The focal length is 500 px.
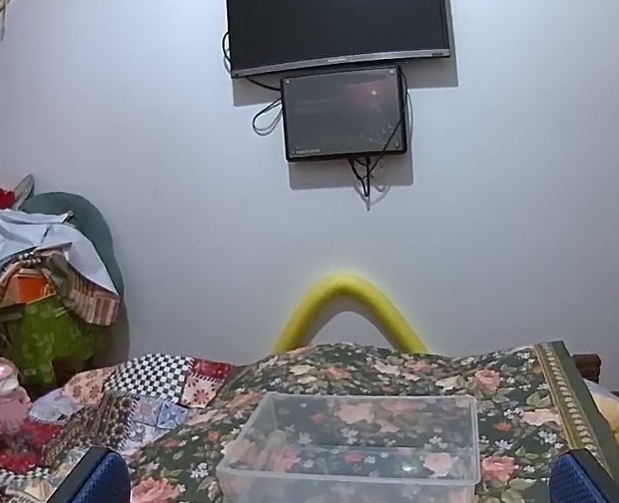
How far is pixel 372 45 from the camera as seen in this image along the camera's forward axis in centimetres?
150.6

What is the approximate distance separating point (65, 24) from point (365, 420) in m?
2.051

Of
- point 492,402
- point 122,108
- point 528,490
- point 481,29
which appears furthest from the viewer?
point 122,108

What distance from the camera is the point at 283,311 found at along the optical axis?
1.806 m

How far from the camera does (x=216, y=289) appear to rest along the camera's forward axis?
72.72 inches

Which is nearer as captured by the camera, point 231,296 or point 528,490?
point 528,490

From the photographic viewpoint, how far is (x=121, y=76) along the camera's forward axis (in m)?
1.790

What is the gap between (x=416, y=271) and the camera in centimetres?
167.5

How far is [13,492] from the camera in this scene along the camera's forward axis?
71.9 cm

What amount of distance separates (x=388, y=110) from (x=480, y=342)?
85.6cm

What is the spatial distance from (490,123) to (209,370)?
1149 mm

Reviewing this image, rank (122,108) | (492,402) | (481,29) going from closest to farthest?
(492,402) < (481,29) < (122,108)

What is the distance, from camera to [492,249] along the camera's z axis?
1.602 meters

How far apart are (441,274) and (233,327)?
31.14 inches

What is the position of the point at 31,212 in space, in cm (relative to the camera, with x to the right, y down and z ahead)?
(-114.6, -19.2, 184.4)

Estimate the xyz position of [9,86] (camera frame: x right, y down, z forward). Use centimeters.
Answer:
(-137.9, -80.1, 192.3)

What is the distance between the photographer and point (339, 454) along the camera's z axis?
1.880 feet

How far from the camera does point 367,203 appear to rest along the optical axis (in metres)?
1.671

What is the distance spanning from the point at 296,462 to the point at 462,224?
1218 mm

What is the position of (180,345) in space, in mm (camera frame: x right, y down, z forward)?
(-516, 363, 1923)

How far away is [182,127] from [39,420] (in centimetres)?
113.6

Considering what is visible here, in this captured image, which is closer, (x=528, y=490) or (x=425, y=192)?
(x=528, y=490)

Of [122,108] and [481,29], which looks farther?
[122,108]
